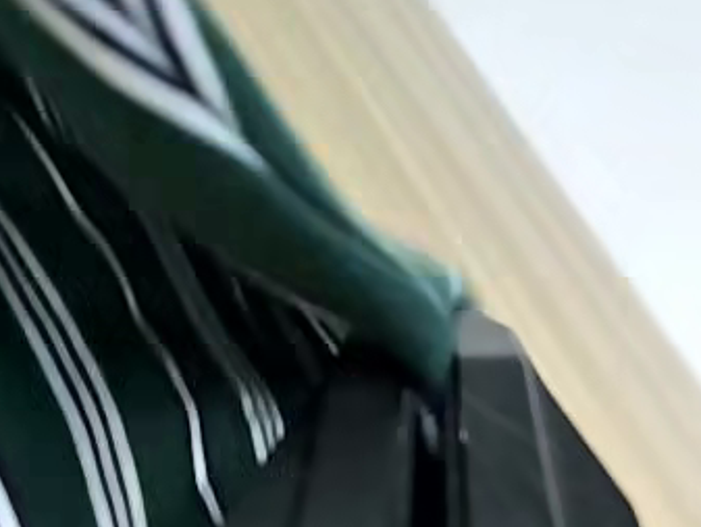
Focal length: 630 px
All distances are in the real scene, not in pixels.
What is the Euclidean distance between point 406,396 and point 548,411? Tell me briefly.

Straight-line distance, point 406,396 to point 548,411: 1.5 centimetres.

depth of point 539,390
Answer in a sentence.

In camera coordinates, point 539,390 has a depth of 6.9 centimetres.

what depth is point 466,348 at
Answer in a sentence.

Point 466,348 lies at roughly 7.1 centimetres from the camera.

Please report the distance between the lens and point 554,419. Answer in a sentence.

In camera coordinates, point 554,419 has a depth of 6.5 centimetres.

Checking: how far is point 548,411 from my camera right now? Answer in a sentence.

Relative to the camera, point 548,411 sits at a depth of 6.6 centimetres.

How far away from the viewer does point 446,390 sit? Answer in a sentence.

In this image, the depth of point 446,390 is roughly 6.8 centimetres.

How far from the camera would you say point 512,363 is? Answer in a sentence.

The depth at point 512,363 is 7.0 centimetres.

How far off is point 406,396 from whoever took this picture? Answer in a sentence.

As far as I can tell, point 406,396 is 6.7 centimetres from the camera.

